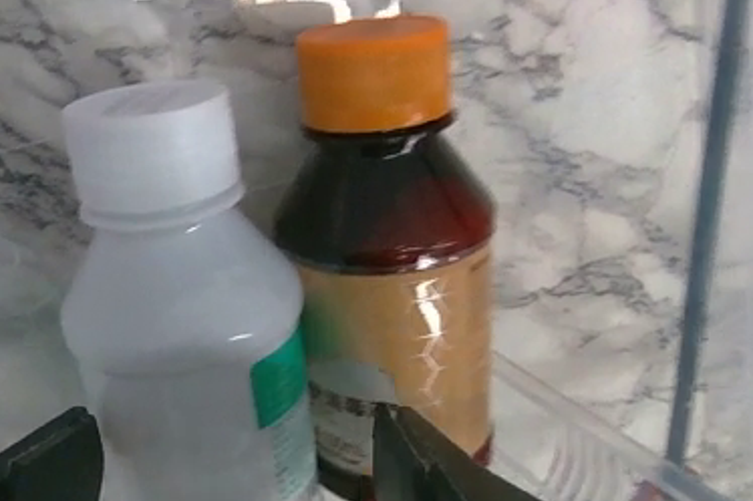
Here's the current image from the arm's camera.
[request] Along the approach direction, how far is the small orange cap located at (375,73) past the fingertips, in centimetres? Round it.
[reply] 4
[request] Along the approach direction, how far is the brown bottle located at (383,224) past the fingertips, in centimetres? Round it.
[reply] 3
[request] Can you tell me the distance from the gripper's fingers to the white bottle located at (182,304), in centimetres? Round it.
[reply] 3
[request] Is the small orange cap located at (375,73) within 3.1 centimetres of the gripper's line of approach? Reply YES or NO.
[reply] NO.
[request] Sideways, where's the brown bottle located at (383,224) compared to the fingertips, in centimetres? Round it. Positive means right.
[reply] +3
